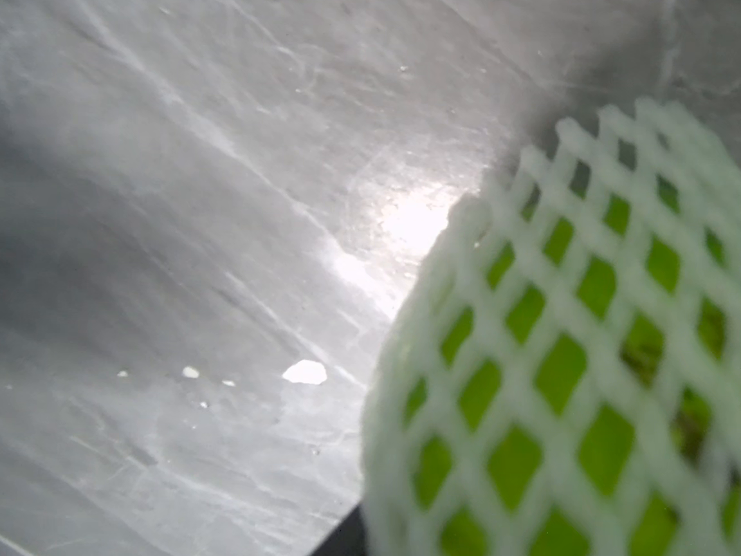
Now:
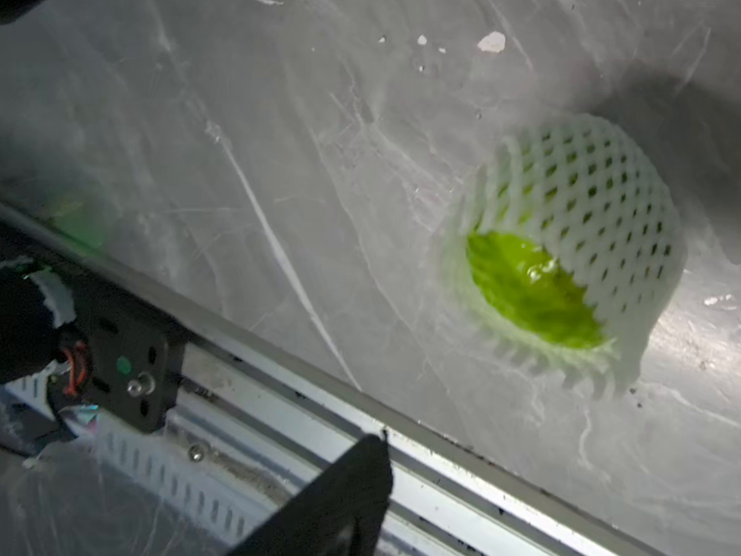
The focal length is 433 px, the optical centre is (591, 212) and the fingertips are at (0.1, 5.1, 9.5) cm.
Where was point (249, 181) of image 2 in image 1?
out of view
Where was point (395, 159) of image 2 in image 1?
[211, 498]
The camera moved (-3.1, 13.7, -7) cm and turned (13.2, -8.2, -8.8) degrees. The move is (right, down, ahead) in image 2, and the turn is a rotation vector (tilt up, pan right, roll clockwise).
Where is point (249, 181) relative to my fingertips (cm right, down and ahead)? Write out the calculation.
Match in image 1: out of view, so can't triangulate
Estimated depth ≈ 24.5 cm
Right of the camera ≈ -19.5 cm
Down from the camera ≈ -1.7 cm
From the fingertips = (right, down, depth) − fingertips = (-19.5, -1.7, 24.5) − (0.1, 5.1, 9.5) = (-19.6, -6.8, 15.0) cm
Between the fingers? no
